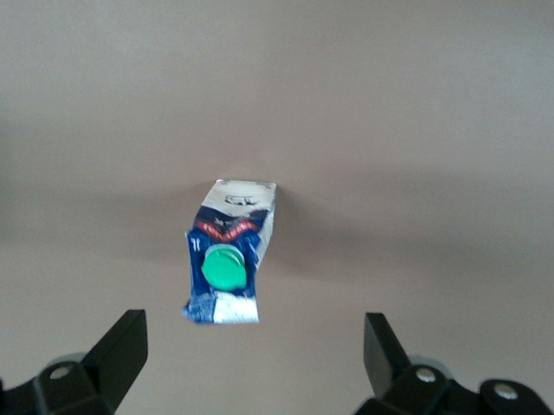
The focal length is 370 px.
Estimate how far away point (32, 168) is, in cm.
47.1
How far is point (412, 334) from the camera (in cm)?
51.8
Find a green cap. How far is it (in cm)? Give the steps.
Location: (222, 267)
Endpoints: (224, 245), (224, 290)
Apparent span = 290 - 245 = 45 px
Physical span: about 3.6 cm
Distance = focal length * physical span / apparent span = 370 * 3.6 / 45 = 29.6 cm
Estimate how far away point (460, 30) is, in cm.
41.6
